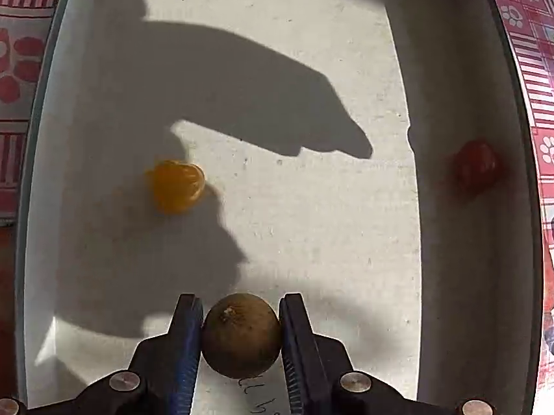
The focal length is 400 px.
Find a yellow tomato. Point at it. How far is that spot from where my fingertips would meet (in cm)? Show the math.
Where the fingertips would meet: pixel (240, 307), depth ≈ 13.1 cm
Yellow tomato: pixel (177, 185), depth ≈ 15.2 cm
Forward = object depth - fingertip depth = 15.2 - 13.1 = 2.1 cm
Right of the fingertips ≈ -2.4 cm
Down from the fingertips ≈ -4.1 cm
Total distance = √(forward² + right² + down²) = √(2.1² + (-2.4)² + (-4.1)²) = 5.2 cm
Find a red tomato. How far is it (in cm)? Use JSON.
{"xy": [477, 165], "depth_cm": 16.0}
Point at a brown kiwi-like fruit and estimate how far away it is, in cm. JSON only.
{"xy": [242, 326], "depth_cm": 11.0}
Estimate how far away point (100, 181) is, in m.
0.17
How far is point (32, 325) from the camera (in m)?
0.14
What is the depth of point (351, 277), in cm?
16.5
